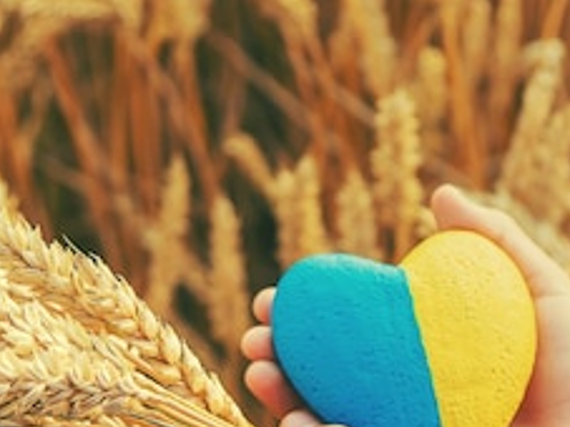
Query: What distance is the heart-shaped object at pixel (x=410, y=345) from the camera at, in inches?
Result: Maybe 33.6 in.
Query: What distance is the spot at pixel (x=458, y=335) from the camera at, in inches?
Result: Maybe 33.8 in.
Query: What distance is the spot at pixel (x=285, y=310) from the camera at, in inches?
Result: Maybe 33.7 in.
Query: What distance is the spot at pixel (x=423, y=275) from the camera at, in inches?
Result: Maybe 34.0 in.
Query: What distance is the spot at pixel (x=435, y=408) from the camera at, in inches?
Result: Maybe 33.5 in.
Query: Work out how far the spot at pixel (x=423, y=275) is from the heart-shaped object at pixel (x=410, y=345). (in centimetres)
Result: Somewhere around 2.7 cm.
